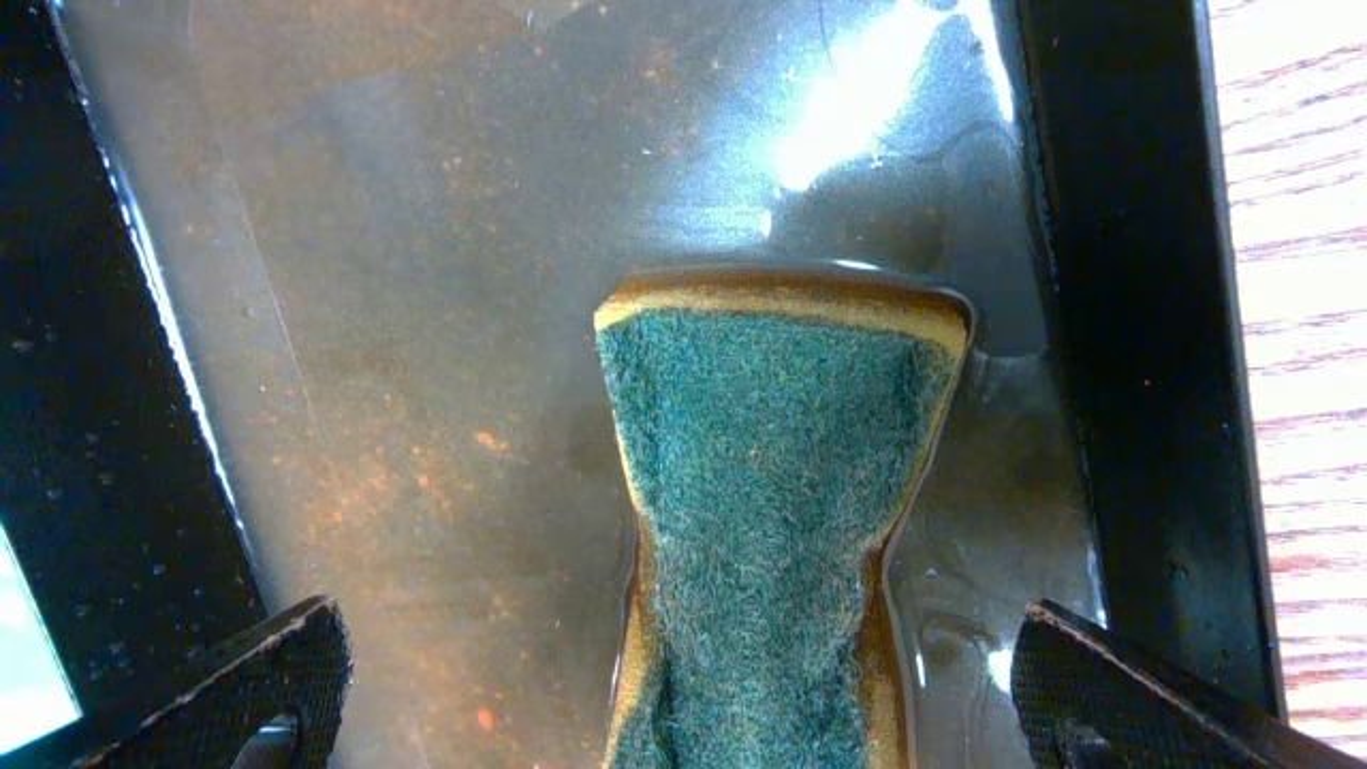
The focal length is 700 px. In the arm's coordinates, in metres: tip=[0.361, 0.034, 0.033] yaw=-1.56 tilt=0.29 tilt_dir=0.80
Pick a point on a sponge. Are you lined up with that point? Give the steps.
Sponge: at (772, 513)
Spot straight below the gripper: (721, 519)
Gap right in the picture: about 0.012 m
Gap up in the picture: about 0.016 m
Picture right, in the arm's axes = (cos(yaw), sin(yaw)) = (cos(-1.56), sin(-1.56)) = (0.011, -1.000)
Picture up, in the arm's axes = (-sin(yaw), cos(yaw)) = (1.000, 0.011)
Move = gap right * picture right + gap up * picture up = 0.012 * (0.011, -1.000) + 0.016 * (1.000, 0.011) = (0.016, -0.012) m
Goal = tip + move = (0.361, 0.034) + (0.016, -0.012) = (0.377, 0.022) m
Distance to move = sqrt(0.016^2 + (-0.012)^2) = 0.02000 m
Lined up (within 0.02 m)? 0.02000 >= 0.02, so no
